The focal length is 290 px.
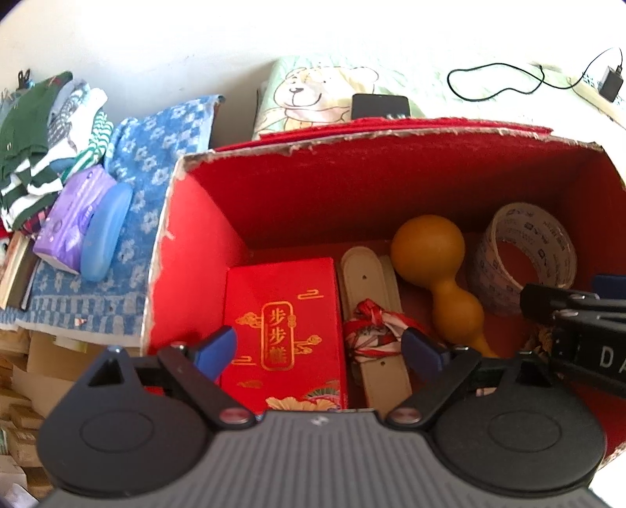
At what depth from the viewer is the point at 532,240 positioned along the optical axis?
0.697ft

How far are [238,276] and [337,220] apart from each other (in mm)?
84

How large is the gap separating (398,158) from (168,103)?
59.1 centimetres

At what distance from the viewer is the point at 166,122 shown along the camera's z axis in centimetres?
41.5

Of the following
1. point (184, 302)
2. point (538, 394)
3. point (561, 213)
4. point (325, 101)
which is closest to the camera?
point (538, 394)

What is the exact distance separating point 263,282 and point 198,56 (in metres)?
0.494

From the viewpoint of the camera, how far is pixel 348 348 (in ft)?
0.641

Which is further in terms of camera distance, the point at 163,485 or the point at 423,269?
the point at 423,269

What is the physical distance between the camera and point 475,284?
0.211m

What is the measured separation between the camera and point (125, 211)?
33.3cm

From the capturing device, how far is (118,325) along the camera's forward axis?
10.68 inches

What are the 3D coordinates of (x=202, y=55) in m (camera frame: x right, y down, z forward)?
(-0.227, -0.387, 0.414)

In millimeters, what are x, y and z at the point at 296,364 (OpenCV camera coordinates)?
(-16, 67, 179)

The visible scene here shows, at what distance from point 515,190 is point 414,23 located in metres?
0.399

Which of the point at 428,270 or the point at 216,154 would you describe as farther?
the point at 428,270

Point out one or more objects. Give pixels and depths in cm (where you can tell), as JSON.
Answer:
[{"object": "tape roll", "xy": [524, 254], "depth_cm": 22.9}, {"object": "red-white ribbon", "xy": [371, 313], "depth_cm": 18.9}, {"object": "orange gourd", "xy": [434, 258], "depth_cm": 19.3}, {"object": "blue case", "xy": [105, 231], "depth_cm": 29.9}, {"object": "purple tissue pack", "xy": [72, 218]}, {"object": "red cardboard box", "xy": [204, 218], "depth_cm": 17.6}]

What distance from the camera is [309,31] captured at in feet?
1.282

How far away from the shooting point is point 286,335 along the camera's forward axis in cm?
18.7
